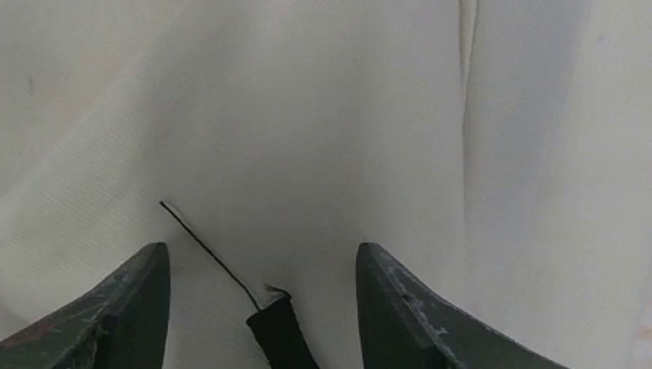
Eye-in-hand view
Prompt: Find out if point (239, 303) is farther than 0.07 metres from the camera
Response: Yes

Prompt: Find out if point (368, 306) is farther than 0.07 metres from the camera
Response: Yes

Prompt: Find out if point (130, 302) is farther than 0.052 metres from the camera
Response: Yes

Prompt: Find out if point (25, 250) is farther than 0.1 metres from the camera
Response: Yes

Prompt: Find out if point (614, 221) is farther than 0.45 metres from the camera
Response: No

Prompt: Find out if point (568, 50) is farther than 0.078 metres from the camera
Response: Yes

